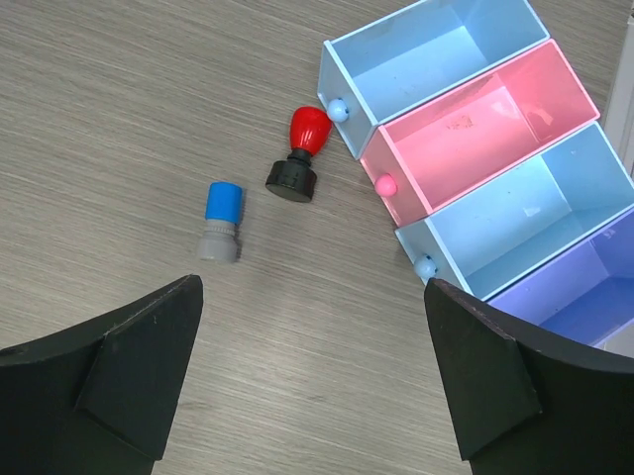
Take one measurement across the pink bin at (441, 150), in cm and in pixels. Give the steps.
Real span: about 17.9 cm
Opposite edges: (375, 187), (575, 75)
Span in the image = sqrt((575 - 375)^2 + (187 - 75)^2) = 229 px
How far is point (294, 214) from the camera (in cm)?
34.5
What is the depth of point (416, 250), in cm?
32.6
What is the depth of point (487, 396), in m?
0.093
